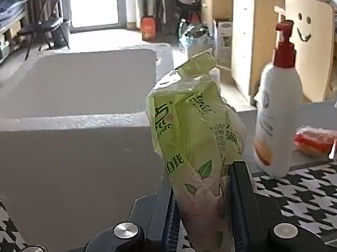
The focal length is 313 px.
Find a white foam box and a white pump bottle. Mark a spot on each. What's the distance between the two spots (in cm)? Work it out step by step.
White foam box: pixel (81, 143), depth ≈ 21.1 cm
White pump bottle: pixel (278, 108), depth ≈ 35.8 cm
Difference in the image plane ≈ 17.7 cm
Depth difference = 35.8 - 21.1 = 14.7 cm
Straight-line distance = sqrt(difference in the image plane^2 + depth difference^2) = sqrt(17.7^2 + 14.7^2) = 23.0 cm
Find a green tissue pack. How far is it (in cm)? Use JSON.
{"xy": [197, 138], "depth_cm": 10.8}
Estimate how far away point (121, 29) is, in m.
3.81
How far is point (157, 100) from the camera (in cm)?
11.2
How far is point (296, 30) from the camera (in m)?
1.30
